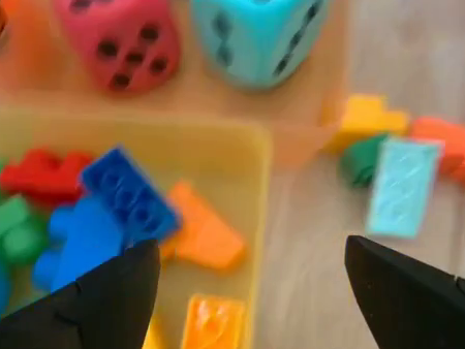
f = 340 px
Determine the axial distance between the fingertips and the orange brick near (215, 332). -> About 2.2 in
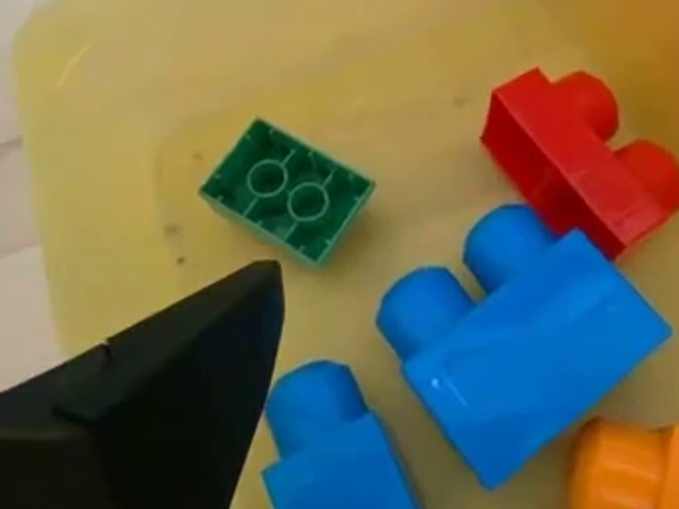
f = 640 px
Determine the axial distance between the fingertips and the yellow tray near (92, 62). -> About 4.2 in
